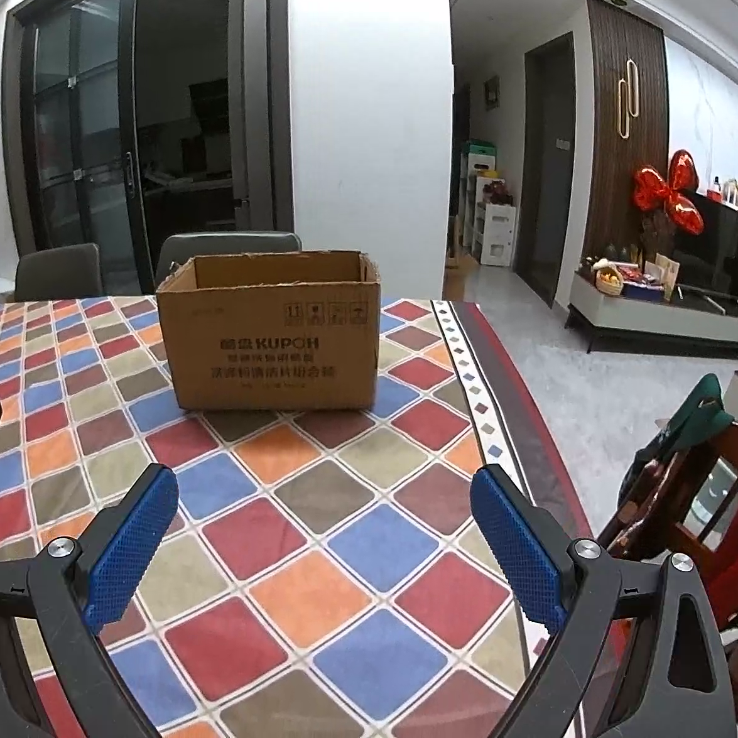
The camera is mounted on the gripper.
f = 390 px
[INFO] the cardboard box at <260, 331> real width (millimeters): 224
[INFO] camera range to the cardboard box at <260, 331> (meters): 0.38
